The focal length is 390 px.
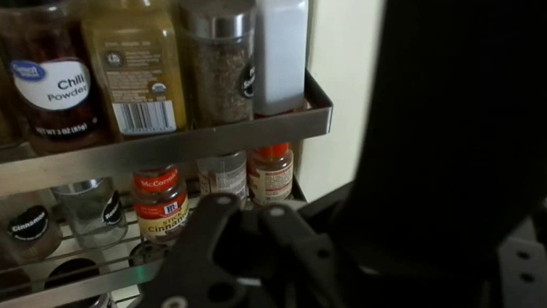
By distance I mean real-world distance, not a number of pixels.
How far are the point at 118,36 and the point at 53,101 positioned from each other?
0.054 m

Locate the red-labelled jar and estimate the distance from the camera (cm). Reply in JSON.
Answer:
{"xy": [161, 209], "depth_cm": 32.4}

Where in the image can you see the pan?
(473, 102)

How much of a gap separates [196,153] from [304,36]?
108mm

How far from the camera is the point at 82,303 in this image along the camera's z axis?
0.351 metres

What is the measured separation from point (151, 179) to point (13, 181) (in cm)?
9.1

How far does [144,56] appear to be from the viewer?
21.6cm

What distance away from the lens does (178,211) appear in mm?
336

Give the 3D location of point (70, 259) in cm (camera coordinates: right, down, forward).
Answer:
(-17.1, 8.8, 34.2)

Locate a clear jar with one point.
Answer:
[30,235]

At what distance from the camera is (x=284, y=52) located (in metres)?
0.264

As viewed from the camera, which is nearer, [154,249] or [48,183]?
[48,183]

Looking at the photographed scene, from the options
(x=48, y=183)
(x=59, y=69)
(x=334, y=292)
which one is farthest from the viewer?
(x=48, y=183)

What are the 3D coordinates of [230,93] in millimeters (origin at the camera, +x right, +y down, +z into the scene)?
(-27, -38, 246)

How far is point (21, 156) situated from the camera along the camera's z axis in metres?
0.236

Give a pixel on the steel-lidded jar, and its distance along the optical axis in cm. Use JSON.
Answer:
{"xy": [216, 70], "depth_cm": 23.4}

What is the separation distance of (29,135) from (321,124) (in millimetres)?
190

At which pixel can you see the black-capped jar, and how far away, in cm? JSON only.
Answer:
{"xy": [51, 76], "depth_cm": 21.3}

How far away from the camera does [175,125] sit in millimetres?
252

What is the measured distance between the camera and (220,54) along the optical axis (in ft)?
0.741

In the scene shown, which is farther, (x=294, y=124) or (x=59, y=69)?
(x=294, y=124)

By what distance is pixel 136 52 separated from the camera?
0.701ft
